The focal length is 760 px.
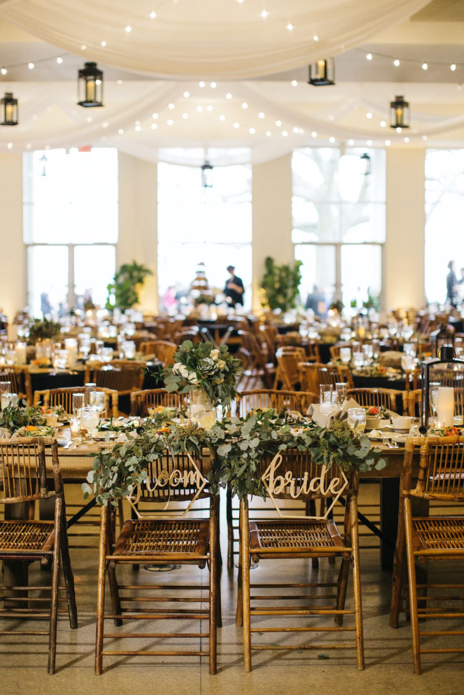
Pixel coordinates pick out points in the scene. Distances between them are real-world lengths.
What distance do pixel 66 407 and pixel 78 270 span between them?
12034 mm

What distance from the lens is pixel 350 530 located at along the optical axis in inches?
118

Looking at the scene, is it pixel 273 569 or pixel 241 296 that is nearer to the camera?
pixel 273 569

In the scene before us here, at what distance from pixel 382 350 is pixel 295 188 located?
8268 mm

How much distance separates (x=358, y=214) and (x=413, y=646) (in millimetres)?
14472

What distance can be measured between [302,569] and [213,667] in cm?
112

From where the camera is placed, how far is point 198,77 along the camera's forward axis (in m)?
6.18

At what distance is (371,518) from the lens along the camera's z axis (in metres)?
4.61

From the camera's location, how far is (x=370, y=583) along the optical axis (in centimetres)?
366

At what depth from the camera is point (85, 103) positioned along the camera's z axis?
7.50 m

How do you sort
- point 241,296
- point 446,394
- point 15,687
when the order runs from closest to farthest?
point 15,687, point 446,394, point 241,296

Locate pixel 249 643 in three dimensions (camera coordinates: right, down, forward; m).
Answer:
(0.07, 1.10, 2.84)

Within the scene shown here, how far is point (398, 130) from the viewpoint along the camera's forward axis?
9219 mm

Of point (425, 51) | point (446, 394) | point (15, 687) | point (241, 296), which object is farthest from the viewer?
point (241, 296)

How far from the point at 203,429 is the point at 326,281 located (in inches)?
548

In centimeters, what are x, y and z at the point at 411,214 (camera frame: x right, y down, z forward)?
(388, -289, 1652)

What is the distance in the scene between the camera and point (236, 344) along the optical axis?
12.7 metres

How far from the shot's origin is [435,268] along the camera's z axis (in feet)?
55.1

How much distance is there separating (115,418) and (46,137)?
583cm

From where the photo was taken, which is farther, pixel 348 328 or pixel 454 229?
pixel 454 229

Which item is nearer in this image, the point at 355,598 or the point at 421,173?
the point at 355,598

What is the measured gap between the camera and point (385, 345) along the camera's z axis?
8844 mm

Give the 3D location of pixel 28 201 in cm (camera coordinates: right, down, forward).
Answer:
(-430, -309, 1614)
